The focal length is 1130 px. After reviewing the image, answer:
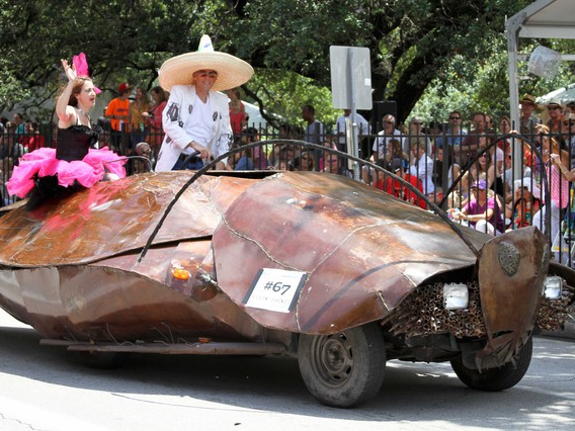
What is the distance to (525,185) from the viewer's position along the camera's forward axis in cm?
1283

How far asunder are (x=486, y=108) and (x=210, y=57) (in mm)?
30224

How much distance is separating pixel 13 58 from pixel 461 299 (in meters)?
17.5

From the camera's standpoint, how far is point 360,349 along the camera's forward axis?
6.30 metres

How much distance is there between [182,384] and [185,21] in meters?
14.0

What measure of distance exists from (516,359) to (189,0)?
49.3 feet

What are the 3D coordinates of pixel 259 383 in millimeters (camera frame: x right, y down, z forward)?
(-184, 1114, 7492)

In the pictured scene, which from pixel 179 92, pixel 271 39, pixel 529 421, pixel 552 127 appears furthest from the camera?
pixel 271 39

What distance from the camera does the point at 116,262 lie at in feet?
23.8

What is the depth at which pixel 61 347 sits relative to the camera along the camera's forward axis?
8866mm

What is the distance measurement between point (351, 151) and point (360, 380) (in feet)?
22.1

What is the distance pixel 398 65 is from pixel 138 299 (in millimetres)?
21385

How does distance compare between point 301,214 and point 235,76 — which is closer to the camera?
point 301,214

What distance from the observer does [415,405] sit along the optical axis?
6.82m

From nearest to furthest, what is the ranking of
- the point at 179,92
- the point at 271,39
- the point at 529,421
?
the point at 529,421
the point at 179,92
the point at 271,39

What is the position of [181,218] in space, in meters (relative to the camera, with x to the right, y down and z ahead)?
(-0.69, 0.02, 7.38)

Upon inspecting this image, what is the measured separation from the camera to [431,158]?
13.7 meters

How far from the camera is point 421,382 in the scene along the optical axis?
7.66 meters

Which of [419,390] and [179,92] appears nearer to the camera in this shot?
[419,390]

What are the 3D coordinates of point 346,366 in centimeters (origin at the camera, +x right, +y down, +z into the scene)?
(34, 86, 643)

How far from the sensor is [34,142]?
1665 centimetres

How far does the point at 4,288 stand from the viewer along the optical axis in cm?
814

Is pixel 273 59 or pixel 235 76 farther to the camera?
pixel 273 59
